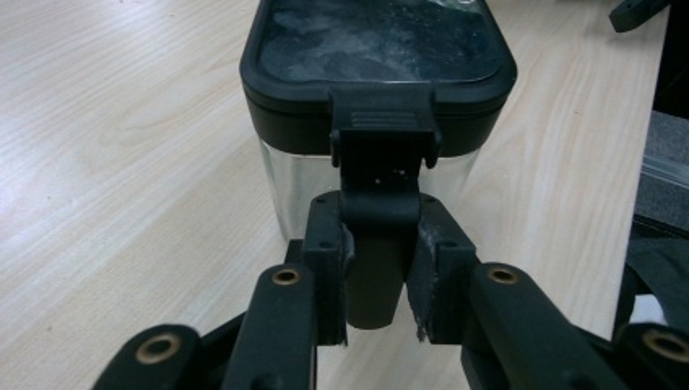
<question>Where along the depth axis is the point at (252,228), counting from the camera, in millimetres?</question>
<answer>It's 164 millimetres away.</answer>
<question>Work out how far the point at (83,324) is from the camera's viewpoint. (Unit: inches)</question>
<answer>It's 5.4 inches away.</answer>
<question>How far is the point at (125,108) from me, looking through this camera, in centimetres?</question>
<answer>That's 21.4 centimetres.</answer>
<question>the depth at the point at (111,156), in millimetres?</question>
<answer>I'd estimate 190 millimetres.</answer>
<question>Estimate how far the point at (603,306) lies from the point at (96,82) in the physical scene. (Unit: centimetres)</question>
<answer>The distance is about 30.6 centimetres.</answer>
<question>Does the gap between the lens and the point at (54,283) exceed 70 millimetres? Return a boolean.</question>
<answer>true</answer>
